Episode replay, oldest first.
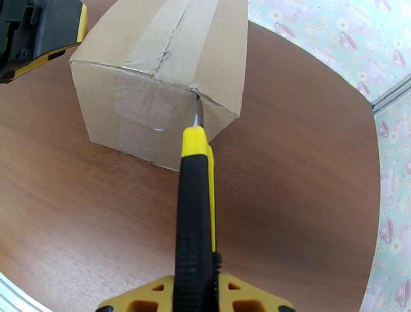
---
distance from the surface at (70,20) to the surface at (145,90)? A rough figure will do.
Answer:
Somewhere around 8cm.
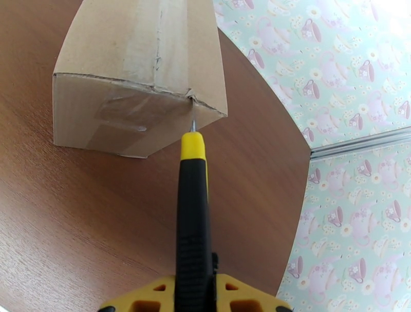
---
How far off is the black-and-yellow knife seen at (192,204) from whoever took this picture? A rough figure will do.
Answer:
Somewhere near 9cm.
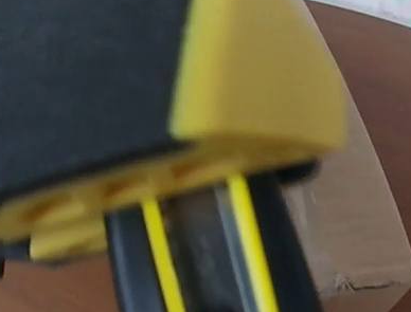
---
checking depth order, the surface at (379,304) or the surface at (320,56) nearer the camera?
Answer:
The surface at (320,56) is nearer.
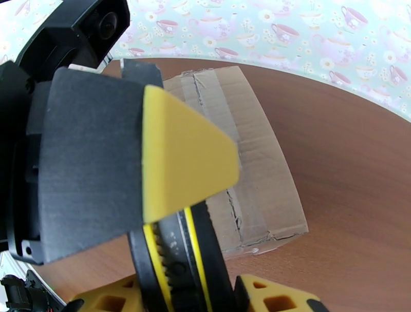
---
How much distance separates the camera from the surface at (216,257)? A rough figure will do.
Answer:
The depth is 7cm.
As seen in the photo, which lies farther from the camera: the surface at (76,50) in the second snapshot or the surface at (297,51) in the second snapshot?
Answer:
I think the surface at (297,51) in the second snapshot.
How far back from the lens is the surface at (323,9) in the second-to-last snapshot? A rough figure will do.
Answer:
The depth is 54cm.
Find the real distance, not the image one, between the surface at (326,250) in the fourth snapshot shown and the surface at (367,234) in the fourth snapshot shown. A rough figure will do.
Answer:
Straight line: 9cm.
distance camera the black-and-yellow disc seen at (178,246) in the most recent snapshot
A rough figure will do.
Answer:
It's about 7cm away.
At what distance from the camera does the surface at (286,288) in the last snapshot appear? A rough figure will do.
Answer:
Close to 7cm.
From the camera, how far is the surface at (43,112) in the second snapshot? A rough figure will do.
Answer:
Maybe 21cm.
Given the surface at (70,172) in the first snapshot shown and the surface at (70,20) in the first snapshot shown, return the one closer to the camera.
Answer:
The surface at (70,20) in the first snapshot shown is in front.
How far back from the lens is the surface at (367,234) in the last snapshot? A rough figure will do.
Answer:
Its depth is about 28cm.
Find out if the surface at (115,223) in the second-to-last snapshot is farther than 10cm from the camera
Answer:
No.
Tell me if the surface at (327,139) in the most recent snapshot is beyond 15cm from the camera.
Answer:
Yes.
